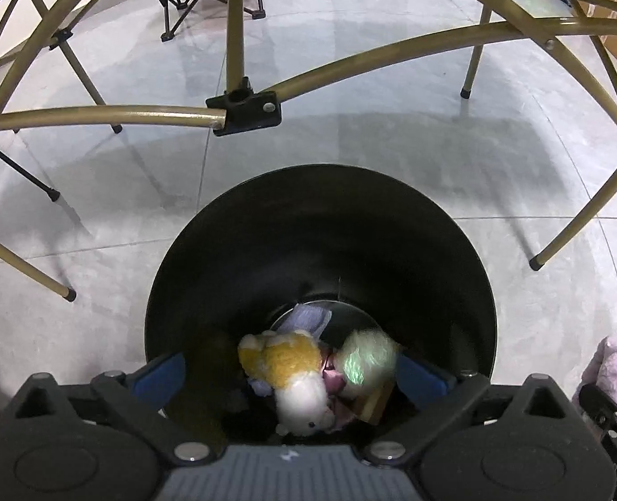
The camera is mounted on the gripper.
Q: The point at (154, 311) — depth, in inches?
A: 7.6 in or so.
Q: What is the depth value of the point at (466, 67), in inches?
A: Approximately 27.7 in.
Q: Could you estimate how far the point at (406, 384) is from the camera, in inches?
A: About 4.7 in.
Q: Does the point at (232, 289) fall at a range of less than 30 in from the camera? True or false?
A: True
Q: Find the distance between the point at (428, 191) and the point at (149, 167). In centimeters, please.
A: Just about 53.2 cm.
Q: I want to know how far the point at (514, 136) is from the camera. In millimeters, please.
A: The depth is 593 mm.
